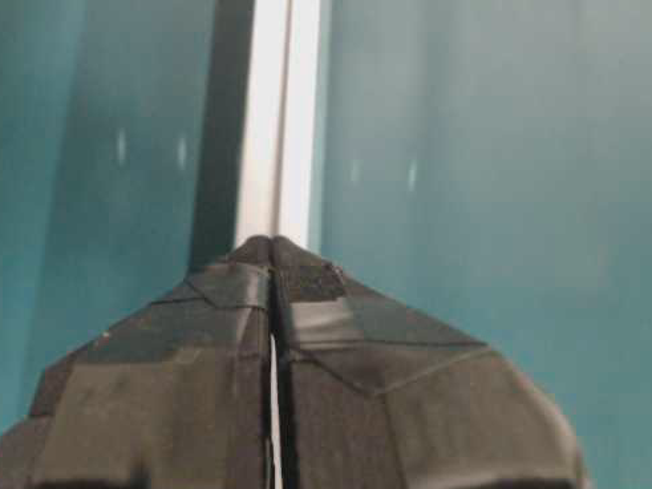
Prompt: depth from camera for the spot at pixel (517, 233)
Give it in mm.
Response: 435 mm.

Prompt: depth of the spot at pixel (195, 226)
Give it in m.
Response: 0.409 m.

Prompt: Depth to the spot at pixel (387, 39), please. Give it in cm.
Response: 47.3 cm.

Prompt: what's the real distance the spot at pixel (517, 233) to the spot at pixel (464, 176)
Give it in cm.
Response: 4.0 cm.

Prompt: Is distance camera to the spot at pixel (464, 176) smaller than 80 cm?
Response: Yes.

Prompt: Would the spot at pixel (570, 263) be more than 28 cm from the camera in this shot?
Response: Yes.

